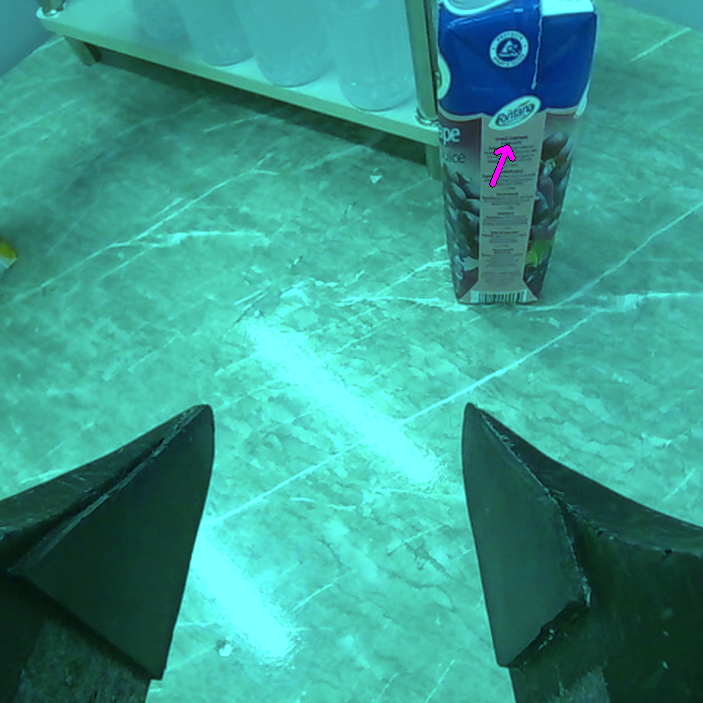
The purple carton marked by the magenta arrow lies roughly twenty centimetres from the fingertips.
